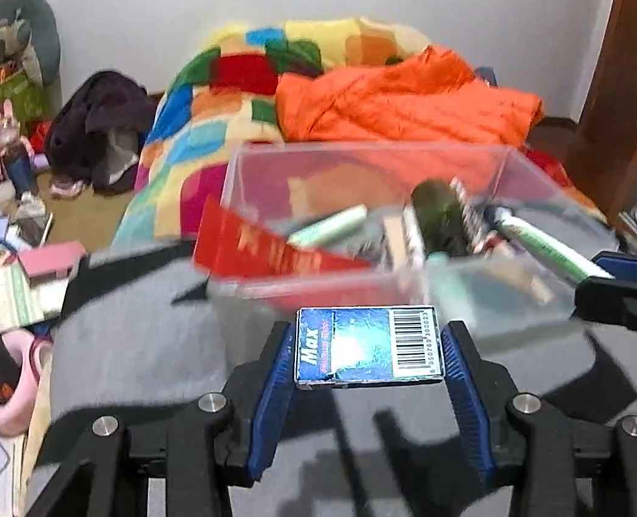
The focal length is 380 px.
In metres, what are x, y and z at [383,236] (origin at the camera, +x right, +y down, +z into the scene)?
(0.057, -0.020, 0.326)

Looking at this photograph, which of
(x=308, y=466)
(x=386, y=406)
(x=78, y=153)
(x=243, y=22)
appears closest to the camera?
(x=308, y=466)

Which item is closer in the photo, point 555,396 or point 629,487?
point 629,487

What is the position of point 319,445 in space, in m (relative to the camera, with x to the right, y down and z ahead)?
(-0.002, 0.100, 0.185)

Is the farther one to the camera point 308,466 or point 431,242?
point 431,242

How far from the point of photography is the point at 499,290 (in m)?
0.20

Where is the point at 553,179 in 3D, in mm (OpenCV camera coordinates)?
(487, -163, 662)

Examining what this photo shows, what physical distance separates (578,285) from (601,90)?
8.369 feet

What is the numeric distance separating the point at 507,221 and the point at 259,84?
0.76 metres

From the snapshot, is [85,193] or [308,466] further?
[85,193]

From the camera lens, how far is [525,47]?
168.4 cm

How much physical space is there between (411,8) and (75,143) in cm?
158.0

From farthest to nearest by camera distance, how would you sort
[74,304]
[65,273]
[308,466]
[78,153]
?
1. [78,153]
2. [65,273]
3. [74,304]
4. [308,466]

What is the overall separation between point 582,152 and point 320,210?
237.1 cm

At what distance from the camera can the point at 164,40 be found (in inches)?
55.60

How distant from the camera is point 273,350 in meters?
0.10

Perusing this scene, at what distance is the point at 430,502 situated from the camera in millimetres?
155

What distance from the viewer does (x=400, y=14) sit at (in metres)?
1.51

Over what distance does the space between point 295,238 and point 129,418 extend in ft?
0.59

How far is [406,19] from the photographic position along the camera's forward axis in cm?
153.8

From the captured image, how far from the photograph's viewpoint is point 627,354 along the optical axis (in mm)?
211

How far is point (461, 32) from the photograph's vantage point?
1.61m

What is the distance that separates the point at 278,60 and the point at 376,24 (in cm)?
29.3
